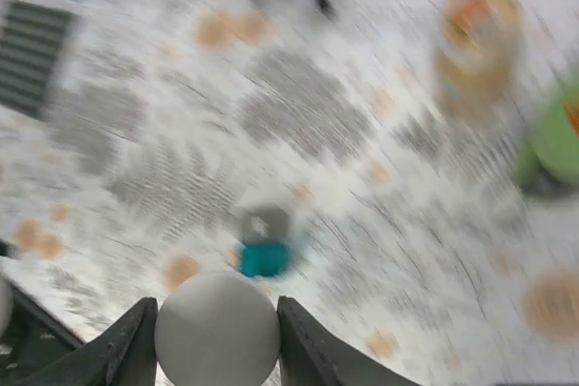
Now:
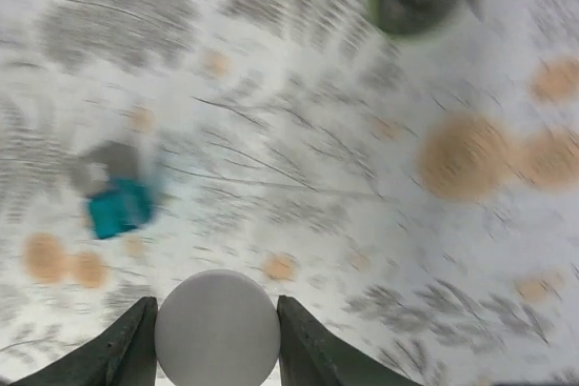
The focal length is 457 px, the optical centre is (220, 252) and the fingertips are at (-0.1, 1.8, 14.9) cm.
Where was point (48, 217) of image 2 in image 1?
[197, 246]
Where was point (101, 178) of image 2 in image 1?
[259, 231]
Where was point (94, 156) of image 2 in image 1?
[258, 213]
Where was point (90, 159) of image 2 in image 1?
[254, 214]
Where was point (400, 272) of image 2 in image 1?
[485, 379]
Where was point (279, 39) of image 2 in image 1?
[433, 171]
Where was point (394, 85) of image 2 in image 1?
[519, 233]
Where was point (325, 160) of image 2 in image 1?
[445, 272]
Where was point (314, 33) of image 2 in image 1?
[463, 175]
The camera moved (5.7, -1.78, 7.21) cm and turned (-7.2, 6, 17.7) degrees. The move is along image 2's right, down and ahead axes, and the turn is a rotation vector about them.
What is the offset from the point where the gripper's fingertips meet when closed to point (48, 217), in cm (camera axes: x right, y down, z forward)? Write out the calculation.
Match in image 1: (197, 246)
Lens distortion: small
Corrected for the turn = (197, 246) rotated by (7.2, -6, -17.7) degrees = (139, 204)
Shift in x = 139 − 48 = 91 px
Pixels from centre = 139 − 220 = -81 px
Depth = (focal length × move right − pixels from centre × move ahead) / shift = (457 × 5.7 − (-81) × 7.21) / 91 = (2604.9 − (-584.01)) / 91 = 3188.91 / 91 = 35.0 cm
Right of the camera = (x − centre x) × depth / focal length = (48 − 220) × 35.0 / 457 = -13.2 cm
Down from the camera = (y − centre y) × depth / focal length = (217 − 252) × 35.0 / 457 = -2.7 cm
Offset = (right, down, depth) − fingertips = (-13.2, -2.7, 35.0) − (-0.1, 1.8, 14.9) = (-13.1, -4.5, 20.1) cm
Would closing now pinch that exact spot? no
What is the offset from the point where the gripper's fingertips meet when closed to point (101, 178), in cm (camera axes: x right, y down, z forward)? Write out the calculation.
Match in image 1: (259, 231)
Lens distortion: small
Corrected for the turn = (259, 231) rotated by (7.2, -6, -17.7) degrees = (195, 170)
Shift in x = 195 − 101 = 94 px
Pixels from centre = 195 − 220 = -25 px
Depth = (focal length × move right − pixels from centre × move ahead) / shift = (457 × 5.7 − (-25) × 7.21) / 94 = (2604.9 − (-180.25)) / 94 = 2785.15 / 94 = 29.6 cm
Right of the camera = (x − centre x) × depth / focal length = (101 − 220) × 29.6 / 457 = -7.7 cm
Down from the camera = (y − centre y) × depth / focal length = (178 − 252) × 29.6 / 457 = -4.8 cm
Offset = (right, down, depth) − fingertips = (-7.7, -4.8, 29.6) − (-0.1, 1.8, 14.9) = (-7.6, -6.6, 14.7) cm
Would closing now pinch that exact spot? no
